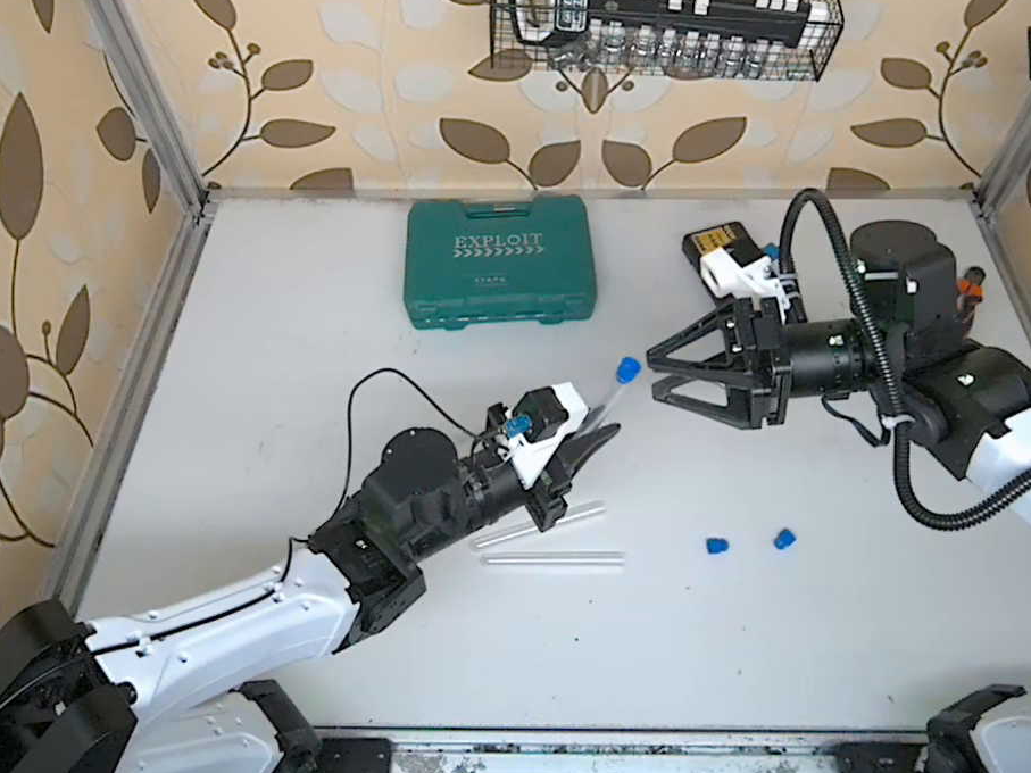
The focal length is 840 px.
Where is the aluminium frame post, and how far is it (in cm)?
(118, 3), 102.0 cm
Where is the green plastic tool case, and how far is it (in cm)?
(472, 259), 108.9 cm
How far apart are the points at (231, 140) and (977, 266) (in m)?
1.053
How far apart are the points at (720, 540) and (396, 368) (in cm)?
44.0
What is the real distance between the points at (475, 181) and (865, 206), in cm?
57.3
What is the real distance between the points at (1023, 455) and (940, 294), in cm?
11.5
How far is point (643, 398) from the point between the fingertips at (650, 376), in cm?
3.3
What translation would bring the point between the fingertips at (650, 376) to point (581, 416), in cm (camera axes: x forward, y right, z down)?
-2.3, -5.6, 2.8
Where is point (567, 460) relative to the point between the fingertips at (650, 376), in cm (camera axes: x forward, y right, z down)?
2.2, -6.5, 7.1
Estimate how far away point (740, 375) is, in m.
0.596
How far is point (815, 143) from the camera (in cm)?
120.3
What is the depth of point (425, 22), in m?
1.031
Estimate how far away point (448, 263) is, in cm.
109.8
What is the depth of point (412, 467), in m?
0.601
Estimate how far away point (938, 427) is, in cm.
54.9
